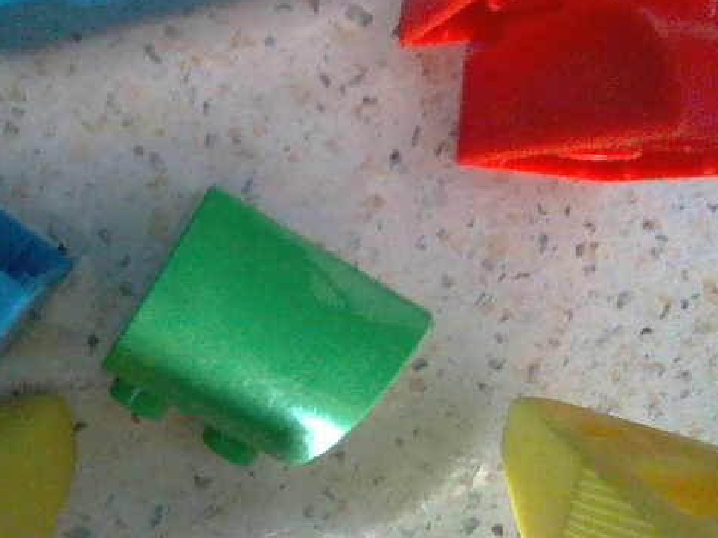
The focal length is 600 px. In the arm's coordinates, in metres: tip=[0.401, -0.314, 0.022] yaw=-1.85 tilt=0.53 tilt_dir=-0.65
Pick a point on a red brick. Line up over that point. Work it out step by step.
Red brick: at (596, 43)
Going straight down, the gripper lands at: (285, 427)
Offset right in the picture ~ 0.033 m
Offset up in the picture ~ 0.054 m
Picture right, in the arm's axes = (cos(yaw), sin(yaw)) = (cos(-1.85), sin(-1.85)) = (-0.276, -0.961)
Picture up, in the arm's axes = (-sin(yaw), cos(yaw)) = (0.961, -0.276)
Move = offset right * picture right + offset up * picture up = 0.033 * (-0.276, -0.961) + 0.054 * (0.961, -0.276) = (0.043, -0.047) m
Target = tip + move = (0.401, -0.314) + (0.043, -0.047) = (0.444, -0.361) m
Length of the move = sqrt(0.043**2 + (-0.047)**2) = 0.064 m
Already lined up (within 0.02 m)? 0.064 >= 0.02, so no
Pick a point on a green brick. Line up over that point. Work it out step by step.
Green brick: at (266, 346)
Going straight down, the gripper lands at: (285, 427)
Offset right in the picture ~ -0.007 m
Offset up in the picture ~ 0.018 m
Picture right, in the arm's axes = (cos(yaw), sin(yaw)) = (cos(-1.85), sin(-1.85)) = (-0.276, -0.961)
Picture up, in the arm's axes = (-sin(yaw), cos(yaw)) = (0.961, -0.276)
Move = offset right * picture right + offset up * picture up = -0.007 * (-0.276, -0.961) + 0.018 * (0.961, -0.276) = (0.019, 0.002) m
Target = tip + move = (0.401, -0.314) + (0.019, 0.002) = (0.420, -0.312) m
Length of the move = sqrt(0.019**2 + 0.002**2) = 0.019 m
Already lined up (within 0.02 m)? 0.019 < 0.02, so yes
